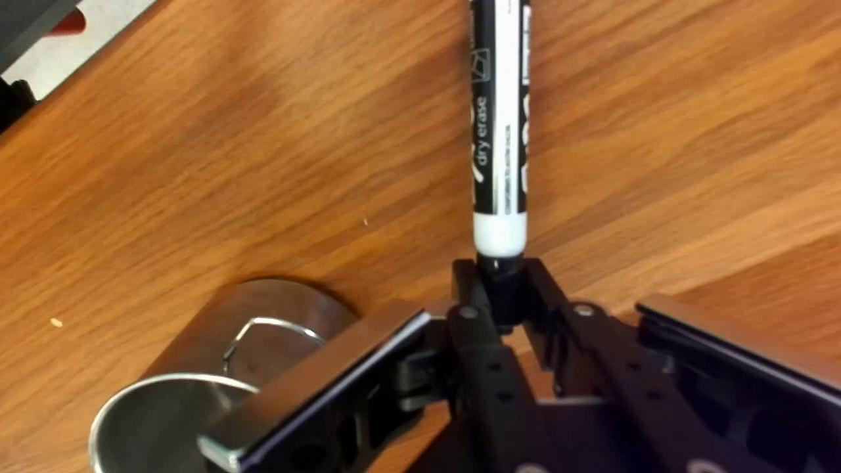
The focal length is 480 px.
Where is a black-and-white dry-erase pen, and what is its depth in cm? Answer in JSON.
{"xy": [506, 158], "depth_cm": 14.6}
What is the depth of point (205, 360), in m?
0.16
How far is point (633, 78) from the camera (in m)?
0.17
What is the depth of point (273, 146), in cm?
19.4
